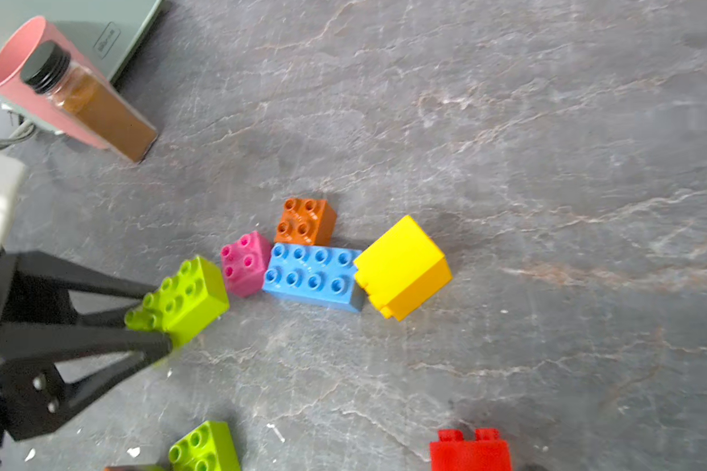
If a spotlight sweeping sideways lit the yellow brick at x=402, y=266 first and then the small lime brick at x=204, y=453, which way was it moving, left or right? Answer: left
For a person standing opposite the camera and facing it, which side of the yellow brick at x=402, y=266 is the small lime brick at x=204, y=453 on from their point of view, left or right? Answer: right
